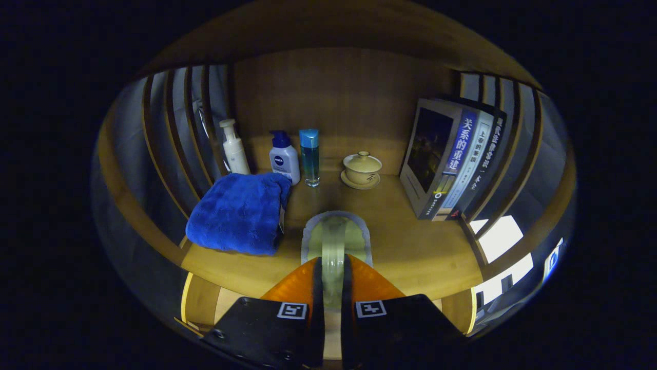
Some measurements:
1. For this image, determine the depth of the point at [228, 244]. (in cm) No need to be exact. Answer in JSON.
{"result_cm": 19}
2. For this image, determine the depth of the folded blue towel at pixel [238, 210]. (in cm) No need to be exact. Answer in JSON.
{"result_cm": 23}
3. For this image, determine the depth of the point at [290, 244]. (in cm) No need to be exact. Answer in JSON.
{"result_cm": 24}
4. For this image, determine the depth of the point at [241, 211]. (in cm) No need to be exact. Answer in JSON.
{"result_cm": 23}
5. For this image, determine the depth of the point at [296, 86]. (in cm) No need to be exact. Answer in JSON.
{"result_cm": 30}
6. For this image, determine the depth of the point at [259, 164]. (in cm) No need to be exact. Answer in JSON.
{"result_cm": 45}
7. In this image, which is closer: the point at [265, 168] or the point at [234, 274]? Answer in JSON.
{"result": "point at [234, 274]"}
